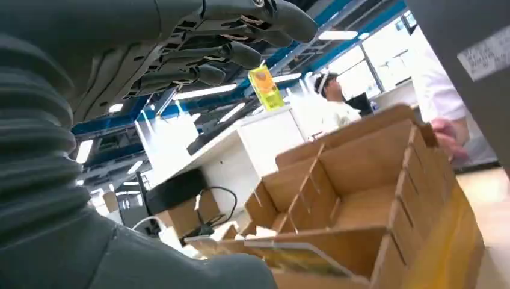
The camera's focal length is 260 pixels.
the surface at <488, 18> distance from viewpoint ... 207 millimetres
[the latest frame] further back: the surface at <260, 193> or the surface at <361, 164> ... The surface at <260, 193>
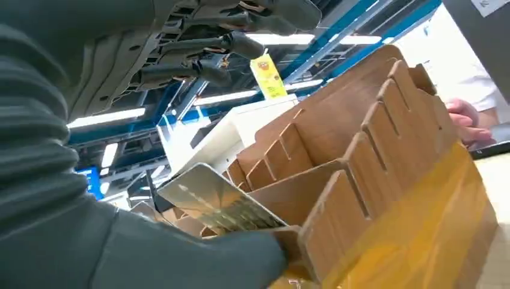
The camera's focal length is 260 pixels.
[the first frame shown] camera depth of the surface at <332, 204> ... 281 millimetres
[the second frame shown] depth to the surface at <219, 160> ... 1031 millimetres
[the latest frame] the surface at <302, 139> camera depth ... 256 millimetres
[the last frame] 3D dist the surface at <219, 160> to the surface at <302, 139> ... 805 millimetres
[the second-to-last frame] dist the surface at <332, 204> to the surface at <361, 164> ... 53 millimetres
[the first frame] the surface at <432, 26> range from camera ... 232 millimetres
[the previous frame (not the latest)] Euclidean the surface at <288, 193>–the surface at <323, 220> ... 75 millimetres
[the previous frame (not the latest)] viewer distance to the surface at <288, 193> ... 333 millimetres
